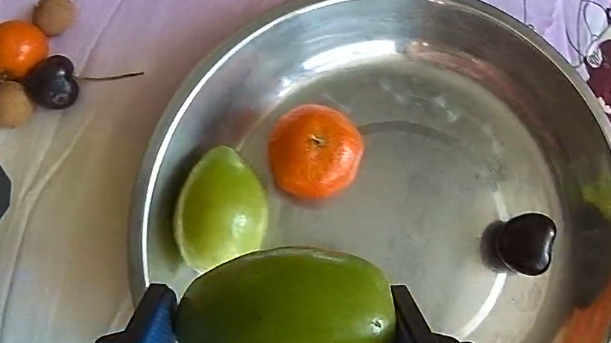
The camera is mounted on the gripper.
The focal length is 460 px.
Is the right half of the image free of the dark cherry seen at (50,83)?
=> Yes
Relative to the dark cherry seen at (50,83), is the camera's pointing error a leftward one?
=> No
